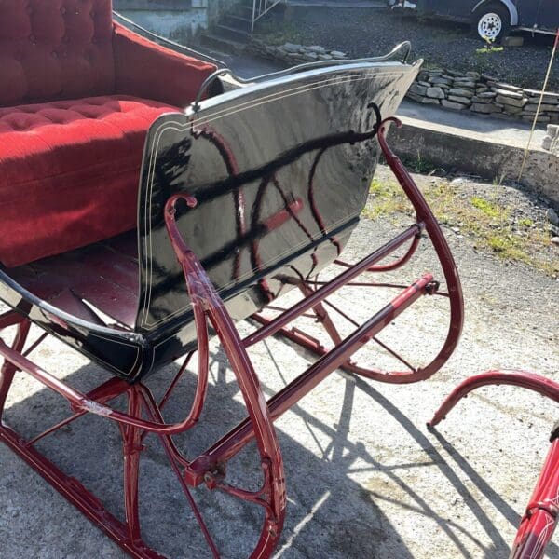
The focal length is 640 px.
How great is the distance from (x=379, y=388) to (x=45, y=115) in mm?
1559

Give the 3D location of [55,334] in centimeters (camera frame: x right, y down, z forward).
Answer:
(-56, 14, 161)

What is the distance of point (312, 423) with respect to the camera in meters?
2.16

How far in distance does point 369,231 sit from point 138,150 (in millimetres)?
1655

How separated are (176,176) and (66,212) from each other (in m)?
0.85

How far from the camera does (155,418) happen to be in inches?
64.3

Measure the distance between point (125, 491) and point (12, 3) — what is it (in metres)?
1.97

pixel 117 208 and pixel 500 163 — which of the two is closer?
pixel 117 208

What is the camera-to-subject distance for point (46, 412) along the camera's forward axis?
6.94 ft

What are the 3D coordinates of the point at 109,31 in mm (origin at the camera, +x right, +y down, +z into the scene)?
(-761, -1111, 2857)

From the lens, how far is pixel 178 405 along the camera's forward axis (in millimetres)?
2189

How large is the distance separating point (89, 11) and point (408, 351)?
1993mm

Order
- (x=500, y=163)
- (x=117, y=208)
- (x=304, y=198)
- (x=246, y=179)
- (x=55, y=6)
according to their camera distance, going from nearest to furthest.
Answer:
1. (x=246, y=179)
2. (x=304, y=198)
3. (x=117, y=208)
4. (x=55, y=6)
5. (x=500, y=163)

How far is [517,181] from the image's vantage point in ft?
12.9

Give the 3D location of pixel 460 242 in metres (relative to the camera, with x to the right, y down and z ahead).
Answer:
(0.97, -0.20, 3.41)

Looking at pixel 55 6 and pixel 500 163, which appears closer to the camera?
pixel 55 6

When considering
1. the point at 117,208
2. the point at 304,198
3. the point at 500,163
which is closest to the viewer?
the point at 304,198

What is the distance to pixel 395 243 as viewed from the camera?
1.89 metres

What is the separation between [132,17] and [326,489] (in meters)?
6.25

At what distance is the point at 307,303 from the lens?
1.67m

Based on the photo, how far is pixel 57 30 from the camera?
8.86ft

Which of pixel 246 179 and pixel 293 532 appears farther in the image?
pixel 293 532

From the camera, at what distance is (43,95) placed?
2.66 metres
